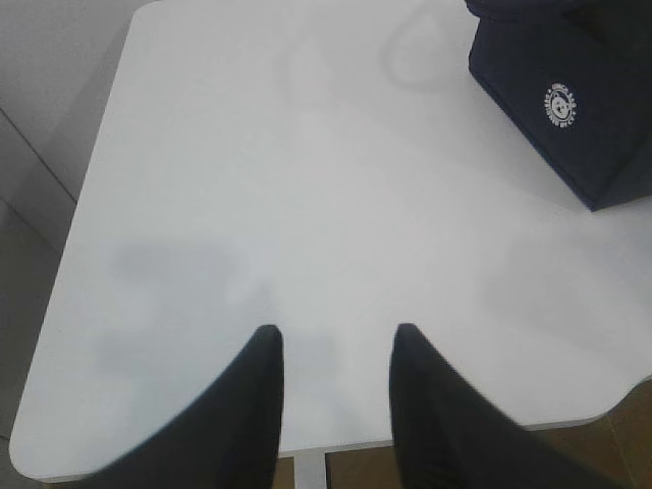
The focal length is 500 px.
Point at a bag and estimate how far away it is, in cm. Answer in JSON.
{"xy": [564, 65], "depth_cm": 37.9}
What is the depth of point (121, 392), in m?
0.369
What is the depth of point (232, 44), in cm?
62.9
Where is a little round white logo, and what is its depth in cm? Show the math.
Position in the image: (560, 104)
Endpoints: (560, 84), (560, 126)
Size in the image = 126 - 84 = 42 px
Real size ≈ 3.4 cm
Depth = focal length × real size / size in the image = 500 × 3.4 / 42 = 40.5 cm
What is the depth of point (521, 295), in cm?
37.5
